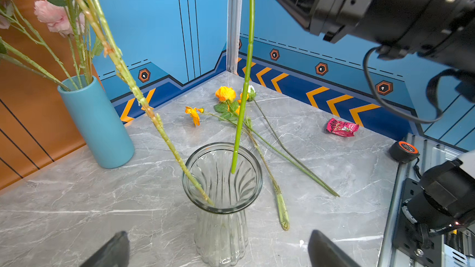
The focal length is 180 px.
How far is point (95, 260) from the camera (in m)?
0.07
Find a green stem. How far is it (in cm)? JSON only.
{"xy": [281, 208], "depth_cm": 41.4}
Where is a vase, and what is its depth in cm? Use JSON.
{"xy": [93, 113], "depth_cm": 39.4}
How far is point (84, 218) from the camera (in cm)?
40.4
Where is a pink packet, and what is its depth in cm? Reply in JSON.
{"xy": [340, 128], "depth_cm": 58.7}
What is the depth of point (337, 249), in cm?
8.0
